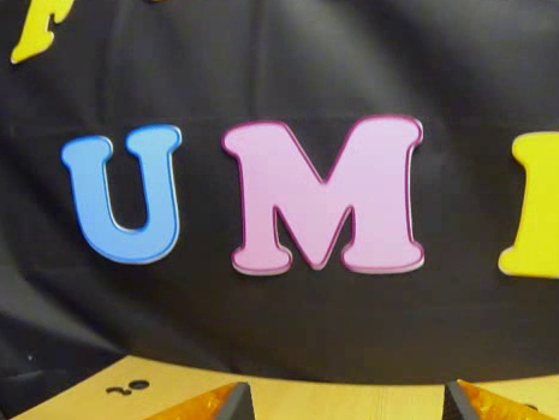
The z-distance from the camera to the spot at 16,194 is 82 cm.
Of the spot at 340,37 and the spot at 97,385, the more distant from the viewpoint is the spot at 97,385.
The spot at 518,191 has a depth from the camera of 57 cm.
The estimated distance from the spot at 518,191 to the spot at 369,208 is 27 cm.
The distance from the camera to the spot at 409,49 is 56 cm.
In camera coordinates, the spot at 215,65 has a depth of 65 cm.
